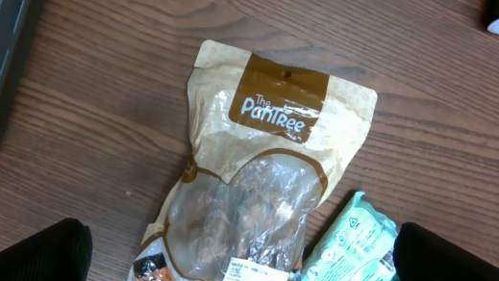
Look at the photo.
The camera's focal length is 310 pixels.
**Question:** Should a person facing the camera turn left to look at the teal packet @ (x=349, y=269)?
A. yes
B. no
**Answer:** A

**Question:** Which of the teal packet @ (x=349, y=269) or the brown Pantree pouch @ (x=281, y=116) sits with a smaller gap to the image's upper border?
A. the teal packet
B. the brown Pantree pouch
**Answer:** B

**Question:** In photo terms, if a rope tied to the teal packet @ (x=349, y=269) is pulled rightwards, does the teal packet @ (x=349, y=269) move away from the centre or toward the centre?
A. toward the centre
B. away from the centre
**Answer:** B

